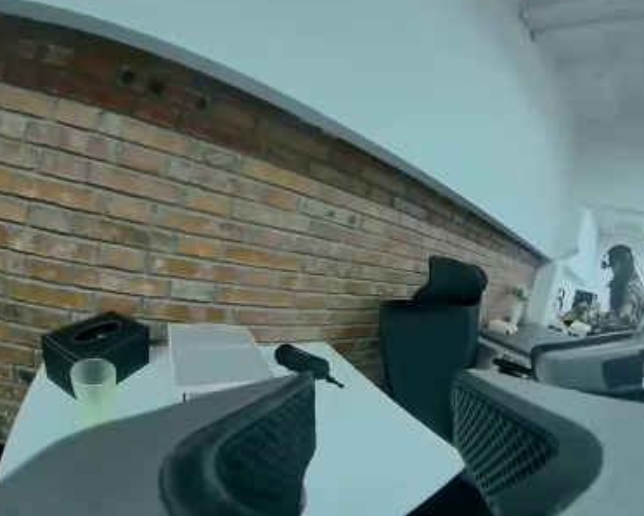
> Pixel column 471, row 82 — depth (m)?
Roughly 0.830 m from the viewpoint.
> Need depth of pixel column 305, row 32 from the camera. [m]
Pixel column 305, row 32 sits about 0.513 m away.
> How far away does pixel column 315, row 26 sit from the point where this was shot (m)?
It's roughly 0.519 m from the lens.
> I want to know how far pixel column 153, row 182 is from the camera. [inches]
That's 22.8 in.
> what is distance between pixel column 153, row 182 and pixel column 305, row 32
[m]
Around 0.503 m.
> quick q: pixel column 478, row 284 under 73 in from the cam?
yes
